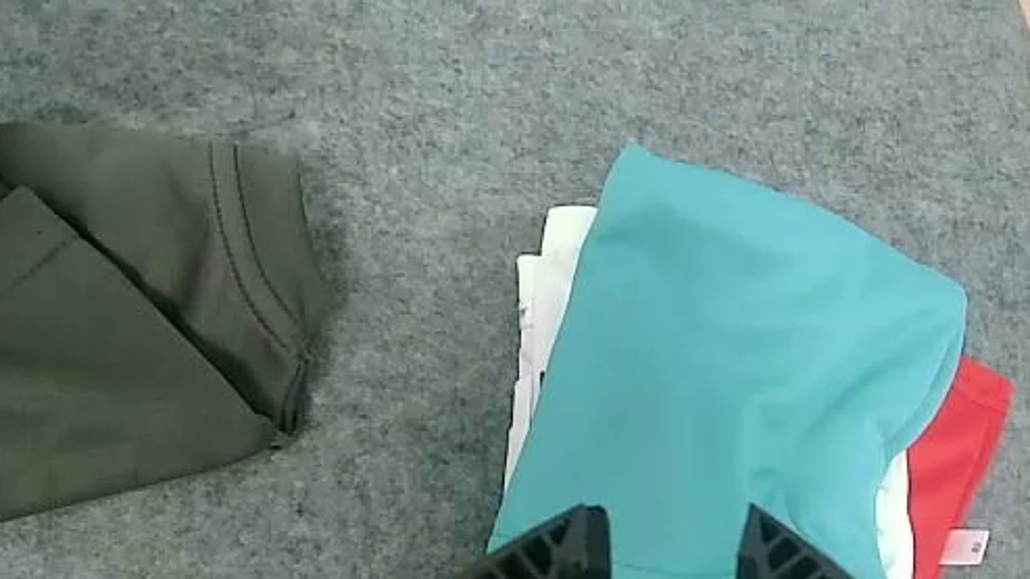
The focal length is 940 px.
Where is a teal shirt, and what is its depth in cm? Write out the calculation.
Position in the image: (739, 384)
Edge pixels: (546, 376), (878, 480)
Size in the image = sqrt((878 - 546)**2 + (480 - 376)**2) = 348 px
Real size ~ 11.7 cm
Distance from the camera = focal length * real size / size in the image = 940 * 11.7 / 348 = 31.6 cm
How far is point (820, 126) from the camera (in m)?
0.438
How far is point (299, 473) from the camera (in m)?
0.303
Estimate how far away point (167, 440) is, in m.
0.290
